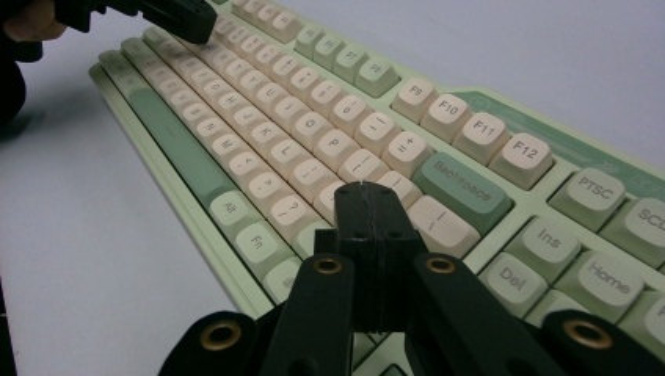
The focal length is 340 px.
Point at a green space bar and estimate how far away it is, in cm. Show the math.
Location: (204, 176)
Edge pixels: (167, 155), (191, 135)
Apparent size = sqrt((191 - 167)^2 + (155 - 135)^2) = 31 px
Physical size ≈ 1.6 cm
Depth = focal length * physical size / apparent size = 340 * 1.6 / 31 = 17.5 cm
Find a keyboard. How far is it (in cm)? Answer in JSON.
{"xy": [268, 115], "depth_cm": 18.9}
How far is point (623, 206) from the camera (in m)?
0.119
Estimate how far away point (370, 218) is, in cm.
8.4
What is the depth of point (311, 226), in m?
0.137
